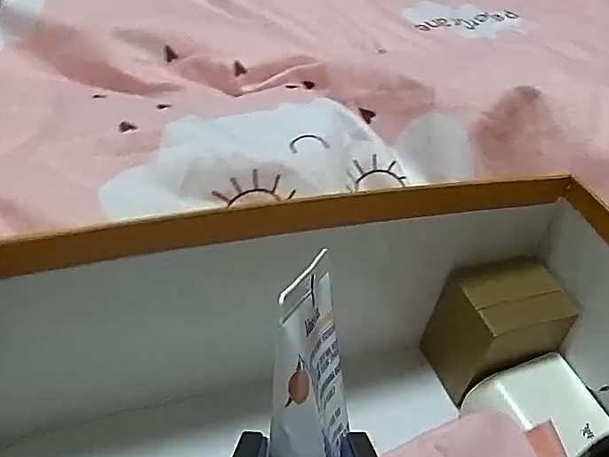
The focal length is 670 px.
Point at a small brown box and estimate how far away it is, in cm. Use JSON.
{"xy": [500, 316], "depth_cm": 31.5}
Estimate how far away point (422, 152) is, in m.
0.422
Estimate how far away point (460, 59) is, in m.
0.440
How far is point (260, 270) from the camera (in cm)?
26.9
